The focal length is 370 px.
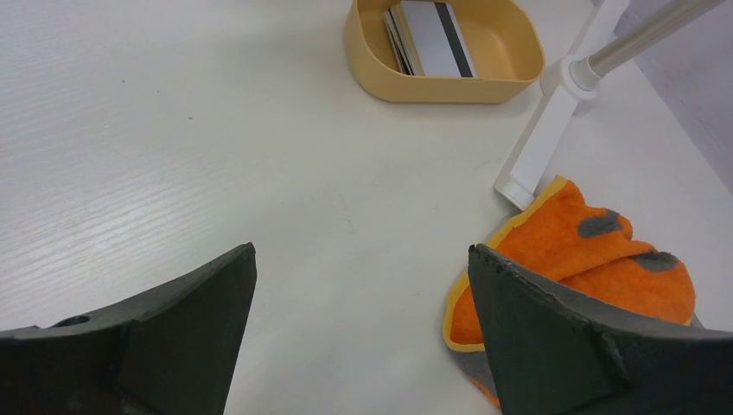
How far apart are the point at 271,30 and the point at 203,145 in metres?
0.121

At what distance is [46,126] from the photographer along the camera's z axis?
0.777 ft

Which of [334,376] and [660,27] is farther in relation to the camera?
[660,27]

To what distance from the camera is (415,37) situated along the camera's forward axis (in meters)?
0.321

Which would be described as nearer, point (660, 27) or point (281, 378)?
point (281, 378)

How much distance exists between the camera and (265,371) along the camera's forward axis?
0.237m

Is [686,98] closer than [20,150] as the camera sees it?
No

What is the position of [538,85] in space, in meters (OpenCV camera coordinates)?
(0.190, -0.135, 0.407)

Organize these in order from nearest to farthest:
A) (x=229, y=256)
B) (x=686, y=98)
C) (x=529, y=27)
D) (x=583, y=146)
(x=229, y=256) → (x=529, y=27) → (x=583, y=146) → (x=686, y=98)

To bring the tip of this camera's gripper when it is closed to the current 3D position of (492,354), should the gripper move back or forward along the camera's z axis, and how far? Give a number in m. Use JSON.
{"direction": "back", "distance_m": 0.027}

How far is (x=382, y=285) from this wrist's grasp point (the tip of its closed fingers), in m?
0.137

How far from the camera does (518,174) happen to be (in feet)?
1.092

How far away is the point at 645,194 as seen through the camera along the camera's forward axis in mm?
415

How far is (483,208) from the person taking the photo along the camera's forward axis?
0.333 meters

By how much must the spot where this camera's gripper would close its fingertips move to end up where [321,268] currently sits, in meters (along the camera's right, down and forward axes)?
(-0.030, 0.026, 0.119)

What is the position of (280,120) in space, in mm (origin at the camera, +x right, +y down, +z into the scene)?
(-66, -69, 292)

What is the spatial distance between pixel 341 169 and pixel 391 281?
0.095 meters

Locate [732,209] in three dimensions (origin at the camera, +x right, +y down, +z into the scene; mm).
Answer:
(457, 1, 461)

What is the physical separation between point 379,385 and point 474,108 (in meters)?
0.263

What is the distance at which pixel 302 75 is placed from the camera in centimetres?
31.1

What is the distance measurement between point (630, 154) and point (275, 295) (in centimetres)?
42.3

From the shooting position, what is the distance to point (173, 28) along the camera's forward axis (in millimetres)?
285

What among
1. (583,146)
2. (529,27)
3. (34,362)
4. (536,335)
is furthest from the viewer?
(583,146)

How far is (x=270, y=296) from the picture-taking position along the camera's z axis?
0.252 m

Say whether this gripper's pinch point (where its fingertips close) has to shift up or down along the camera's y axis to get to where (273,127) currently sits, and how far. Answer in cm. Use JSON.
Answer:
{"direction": "up", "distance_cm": 8.0}

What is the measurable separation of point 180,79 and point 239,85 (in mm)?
42

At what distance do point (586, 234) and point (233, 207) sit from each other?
296 mm
